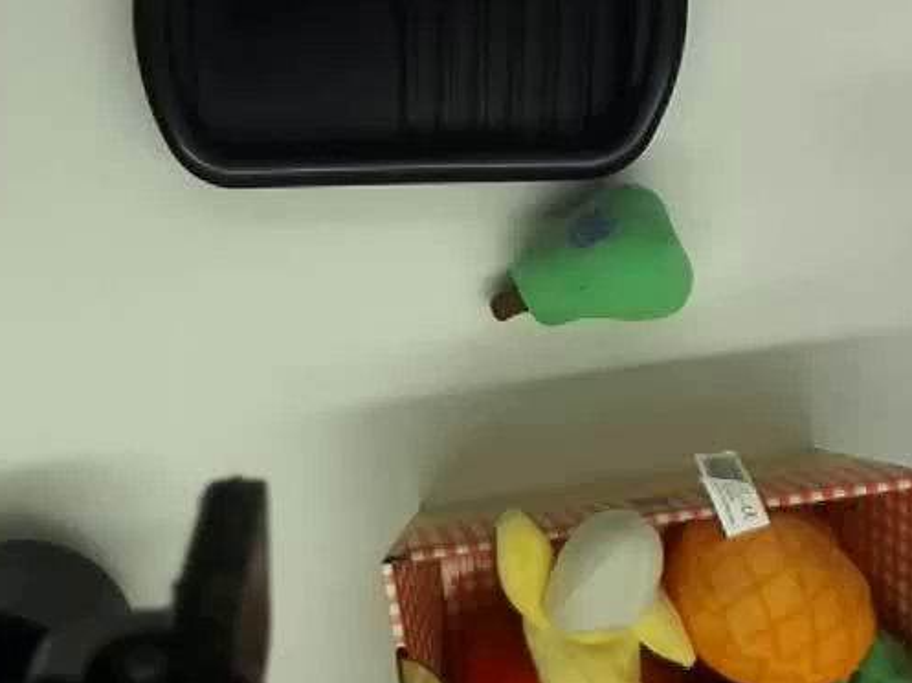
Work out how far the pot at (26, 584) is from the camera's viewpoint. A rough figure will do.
approx. 66 centimeters
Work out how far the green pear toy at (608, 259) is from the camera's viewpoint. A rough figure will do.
approx. 64 centimeters
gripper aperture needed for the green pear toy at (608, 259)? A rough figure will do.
approx. 9 centimeters
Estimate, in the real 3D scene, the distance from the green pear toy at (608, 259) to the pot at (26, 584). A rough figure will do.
approx. 32 centimeters
